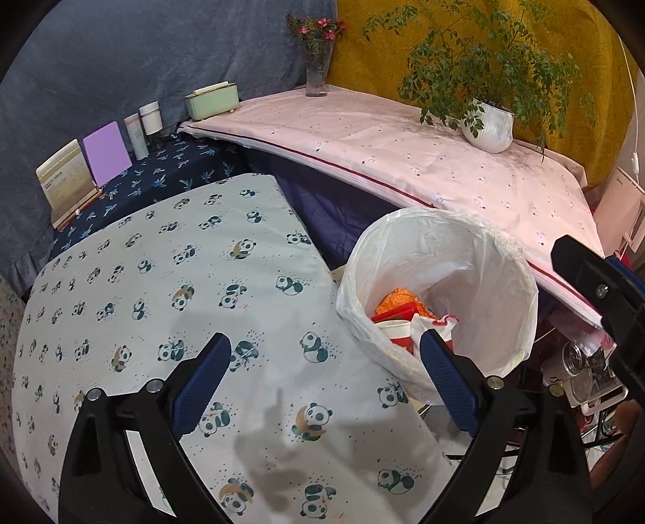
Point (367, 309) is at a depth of 0.41 meters.
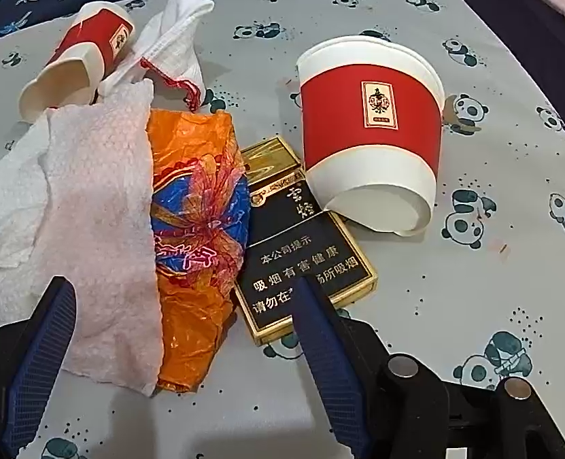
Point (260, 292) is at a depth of 0.17 meters.
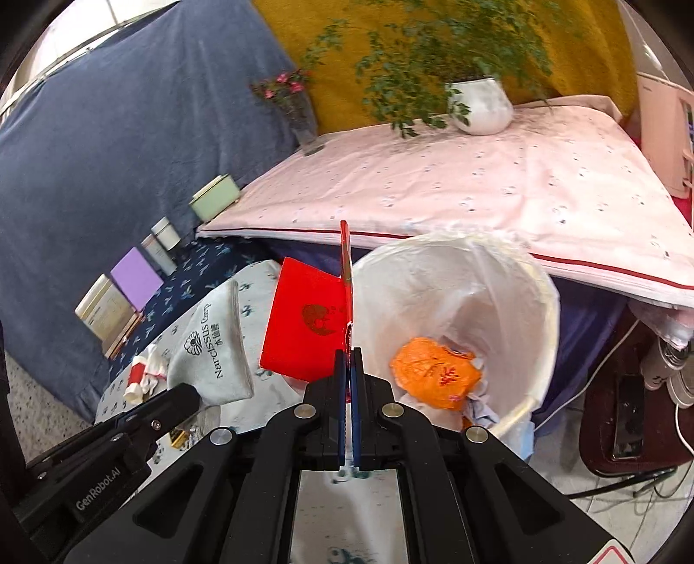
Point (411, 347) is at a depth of 0.41 meters.
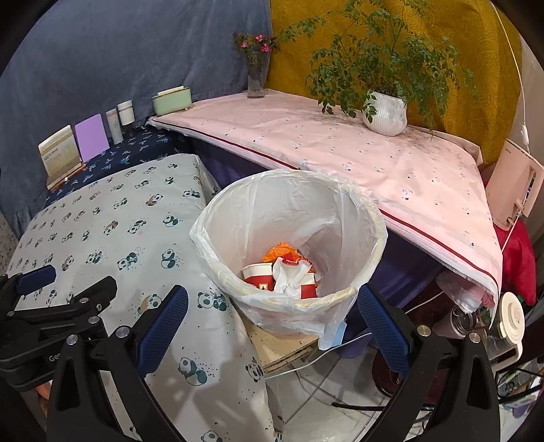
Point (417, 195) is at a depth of 0.31 meters.
